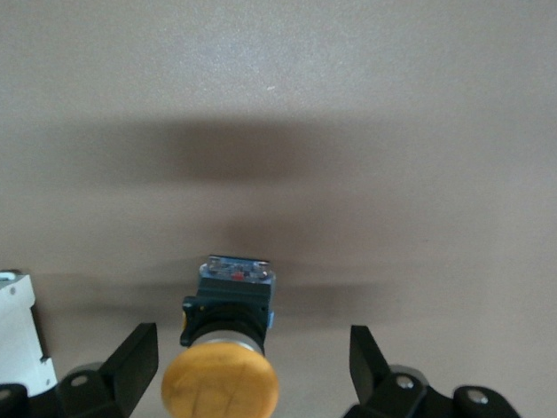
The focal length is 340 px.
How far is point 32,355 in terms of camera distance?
178mm

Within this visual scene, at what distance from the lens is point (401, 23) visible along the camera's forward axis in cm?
15.3

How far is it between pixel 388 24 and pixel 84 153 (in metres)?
0.152

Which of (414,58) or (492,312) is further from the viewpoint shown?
(492,312)

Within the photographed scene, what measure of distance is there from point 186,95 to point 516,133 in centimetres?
16.2

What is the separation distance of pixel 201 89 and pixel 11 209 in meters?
0.111

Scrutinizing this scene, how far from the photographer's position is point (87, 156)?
16.2cm

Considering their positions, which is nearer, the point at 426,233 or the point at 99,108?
the point at 99,108

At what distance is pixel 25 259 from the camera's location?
0.572ft

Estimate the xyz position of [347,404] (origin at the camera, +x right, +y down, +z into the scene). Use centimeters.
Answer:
(4.3, 12.2, 21.1)

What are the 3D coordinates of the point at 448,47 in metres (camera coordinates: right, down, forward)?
(0.078, -0.074, 0.157)

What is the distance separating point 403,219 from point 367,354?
80mm

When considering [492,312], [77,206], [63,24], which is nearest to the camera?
[63,24]

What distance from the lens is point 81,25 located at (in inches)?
5.77

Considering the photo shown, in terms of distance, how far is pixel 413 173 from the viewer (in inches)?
6.79

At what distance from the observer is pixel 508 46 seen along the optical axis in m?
0.158

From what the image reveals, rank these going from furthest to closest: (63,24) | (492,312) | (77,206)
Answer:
(492,312) > (77,206) > (63,24)

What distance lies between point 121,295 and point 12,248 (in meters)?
0.058

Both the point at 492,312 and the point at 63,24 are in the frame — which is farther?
the point at 492,312

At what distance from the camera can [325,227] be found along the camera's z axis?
178 mm

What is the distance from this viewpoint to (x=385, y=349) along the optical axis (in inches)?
7.93

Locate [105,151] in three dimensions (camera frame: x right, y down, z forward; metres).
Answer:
(-0.081, -0.027, 0.162)
